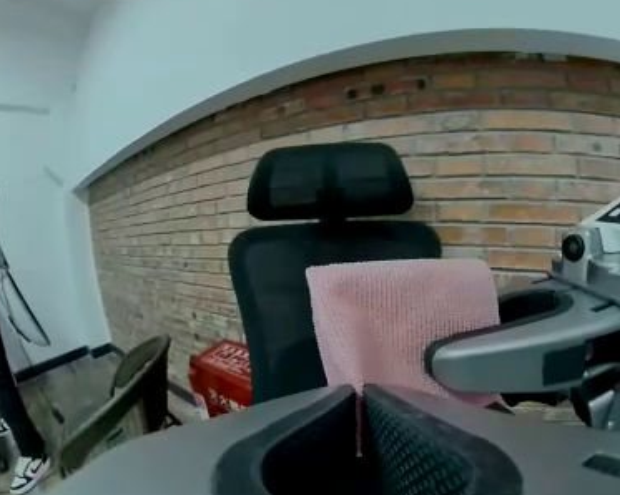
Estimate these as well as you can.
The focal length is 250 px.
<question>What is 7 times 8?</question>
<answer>It's 56.</answer>
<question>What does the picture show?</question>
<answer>A gripper faces a black office chair with a pink cloth hanging in front of it, with a brick wall behind and a robot arm on the right.</answer>
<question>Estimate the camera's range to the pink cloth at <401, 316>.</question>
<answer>115 millimeters</answer>
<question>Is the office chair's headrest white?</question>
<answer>No, the headrest is black.</answer>
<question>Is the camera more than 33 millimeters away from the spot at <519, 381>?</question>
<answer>Yes</answer>
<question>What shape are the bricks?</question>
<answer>The bricks are rectangular.</answer>
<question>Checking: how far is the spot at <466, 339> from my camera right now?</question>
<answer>102 millimeters</answer>
